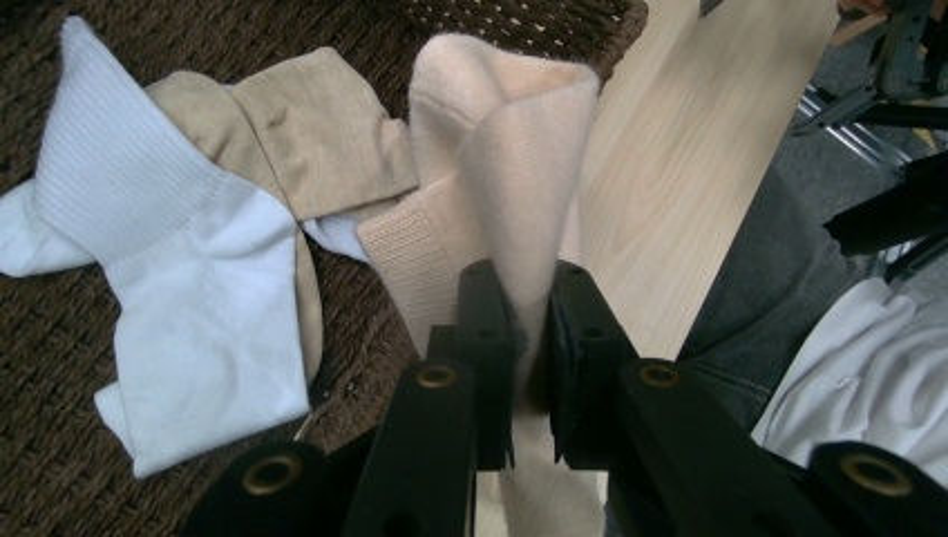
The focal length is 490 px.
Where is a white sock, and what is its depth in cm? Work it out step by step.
Pixel: (186, 231)
Edges: (119, 66), (234, 438)
Apparent size = √((234 − 119)² + (438 − 66)²) = 389 px
Physical size ≈ 17.3 cm
Distance from the camera = focal length × physical size / apparent size = 490 × 17.3 / 389 = 21.8 cm
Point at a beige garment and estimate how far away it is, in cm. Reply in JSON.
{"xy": [486, 99], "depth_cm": 8.7}
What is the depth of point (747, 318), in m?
0.415
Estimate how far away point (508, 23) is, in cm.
23.7
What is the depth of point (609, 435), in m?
0.079
